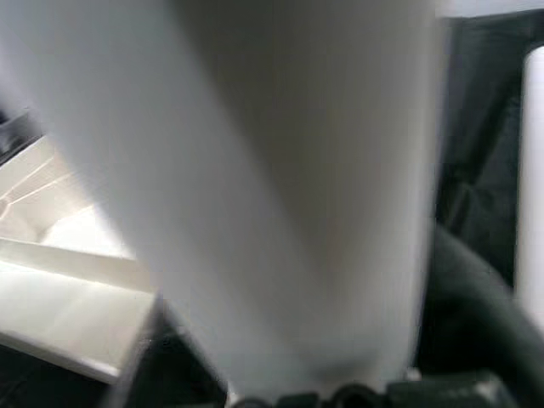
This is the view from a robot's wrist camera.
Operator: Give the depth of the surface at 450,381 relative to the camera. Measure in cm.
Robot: Around 5.0 cm.
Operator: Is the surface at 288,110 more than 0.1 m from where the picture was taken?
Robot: No.
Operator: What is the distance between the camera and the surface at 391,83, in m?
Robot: Roughly 0.047 m from the viewpoint.
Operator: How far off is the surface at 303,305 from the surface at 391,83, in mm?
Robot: roughly 39 mm
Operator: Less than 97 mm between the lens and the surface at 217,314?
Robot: Yes.
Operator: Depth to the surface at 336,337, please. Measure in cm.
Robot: 6.4 cm from the camera.
